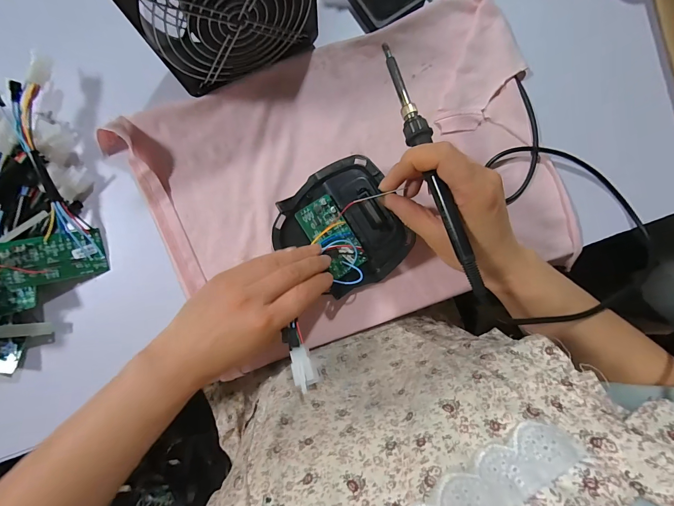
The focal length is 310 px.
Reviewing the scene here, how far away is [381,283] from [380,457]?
17.3 centimetres

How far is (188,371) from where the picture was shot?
0.803 feet

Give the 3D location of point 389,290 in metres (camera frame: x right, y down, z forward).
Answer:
(0.055, 0.040, 0.335)

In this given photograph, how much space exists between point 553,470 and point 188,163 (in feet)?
1.243

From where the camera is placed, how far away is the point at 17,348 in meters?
0.314

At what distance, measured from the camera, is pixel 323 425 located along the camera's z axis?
219 mm

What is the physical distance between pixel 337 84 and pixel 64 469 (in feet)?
1.334

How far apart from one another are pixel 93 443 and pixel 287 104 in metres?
0.341

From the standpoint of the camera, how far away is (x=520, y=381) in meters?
0.203

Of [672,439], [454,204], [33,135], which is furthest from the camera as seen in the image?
[33,135]

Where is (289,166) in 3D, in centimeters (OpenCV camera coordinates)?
(-5.1, -9.2, 33.6)

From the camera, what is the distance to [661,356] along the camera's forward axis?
0.275 metres

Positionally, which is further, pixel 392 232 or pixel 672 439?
pixel 392 232

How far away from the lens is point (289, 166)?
336mm

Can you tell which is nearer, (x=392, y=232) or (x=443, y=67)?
(x=392, y=232)

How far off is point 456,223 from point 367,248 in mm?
109

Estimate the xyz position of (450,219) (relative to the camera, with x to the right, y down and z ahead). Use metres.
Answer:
(0.086, -0.025, 0.236)

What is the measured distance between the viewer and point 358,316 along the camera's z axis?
0.333 m

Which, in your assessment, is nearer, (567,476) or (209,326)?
(567,476)

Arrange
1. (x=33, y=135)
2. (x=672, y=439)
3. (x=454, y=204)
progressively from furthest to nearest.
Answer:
(x=33, y=135) > (x=454, y=204) > (x=672, y=439)

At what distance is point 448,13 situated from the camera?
34.4 centimetres

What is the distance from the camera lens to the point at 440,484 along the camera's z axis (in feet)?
0.527

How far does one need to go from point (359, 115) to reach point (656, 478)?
1.131 feet
